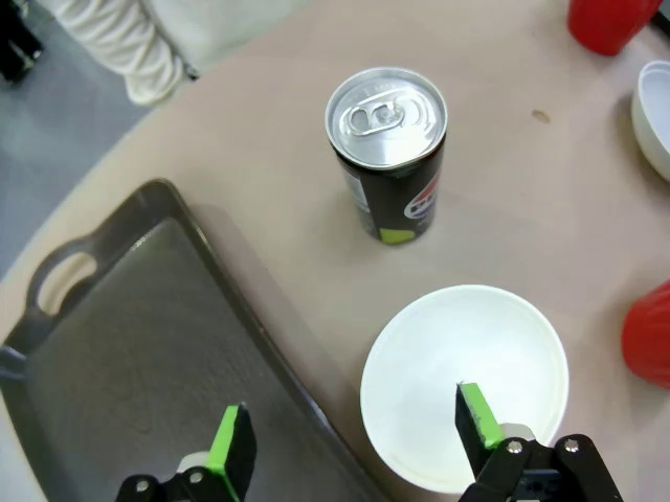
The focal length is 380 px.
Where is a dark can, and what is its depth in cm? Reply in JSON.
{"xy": [387, 114], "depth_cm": 14.7}
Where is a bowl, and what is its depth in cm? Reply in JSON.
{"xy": [479, 335], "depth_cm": 18.7}
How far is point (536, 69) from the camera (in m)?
0.259
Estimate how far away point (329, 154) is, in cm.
27.2
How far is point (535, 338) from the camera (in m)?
0.175
